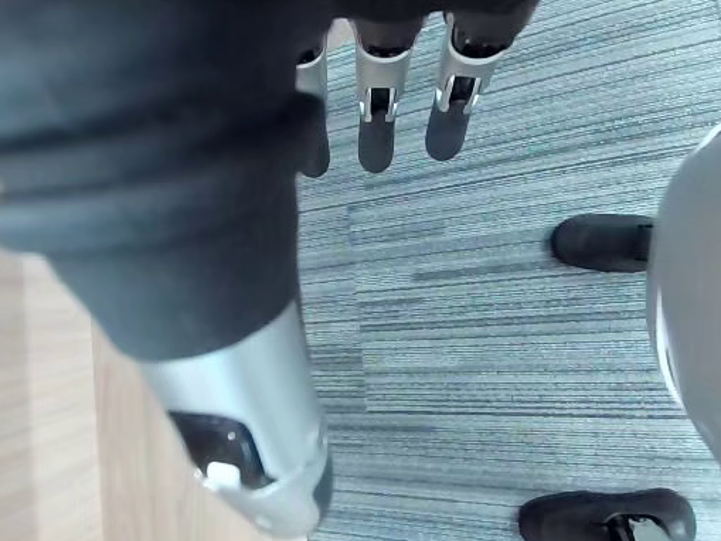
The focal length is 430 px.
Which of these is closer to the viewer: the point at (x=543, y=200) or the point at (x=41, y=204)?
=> the point at (x=41, y=204)
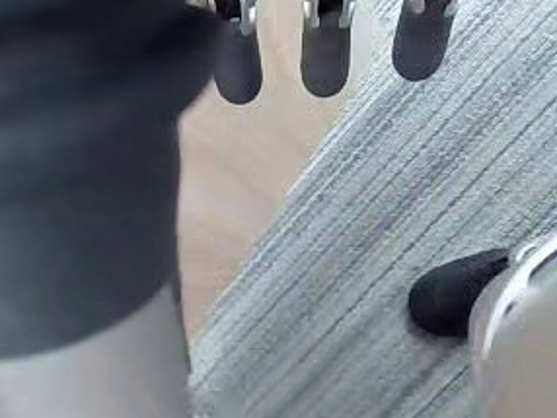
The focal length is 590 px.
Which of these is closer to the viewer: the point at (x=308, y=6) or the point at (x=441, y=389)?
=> the point at (x=308, y=6)
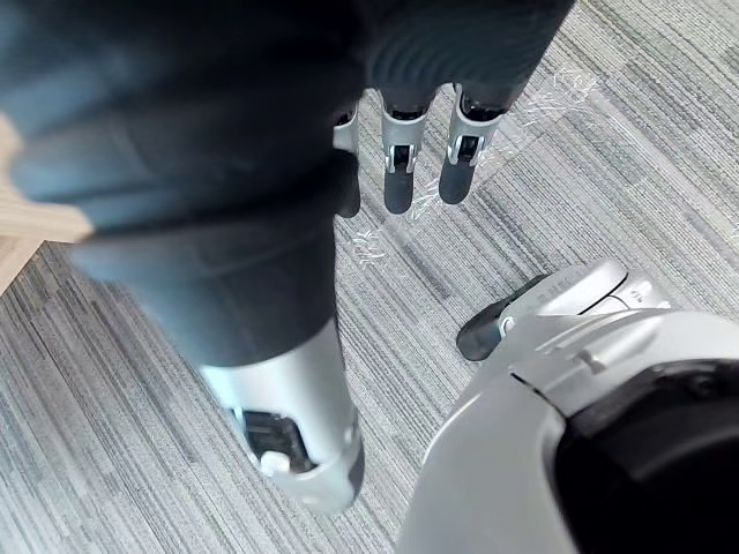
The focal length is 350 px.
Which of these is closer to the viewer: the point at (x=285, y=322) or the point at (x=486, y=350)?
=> the point at (x=285, y=322)
